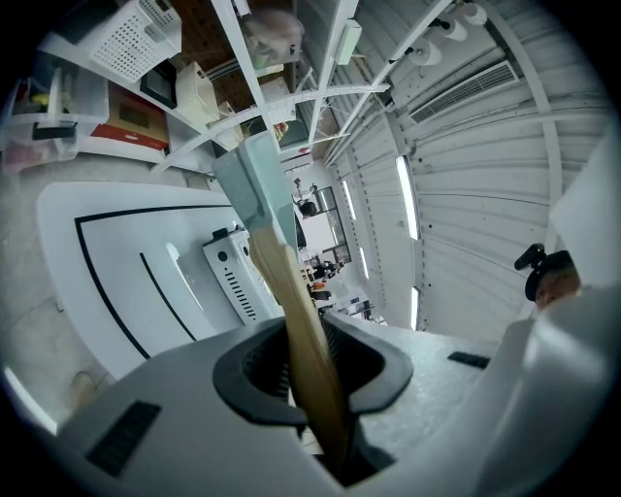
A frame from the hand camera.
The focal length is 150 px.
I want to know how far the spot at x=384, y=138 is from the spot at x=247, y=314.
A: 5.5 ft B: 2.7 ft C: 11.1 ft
C: 11.1 ft
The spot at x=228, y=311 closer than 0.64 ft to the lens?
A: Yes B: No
B: No
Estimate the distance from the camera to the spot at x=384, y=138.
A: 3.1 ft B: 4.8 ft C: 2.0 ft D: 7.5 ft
D: 7.5 ft
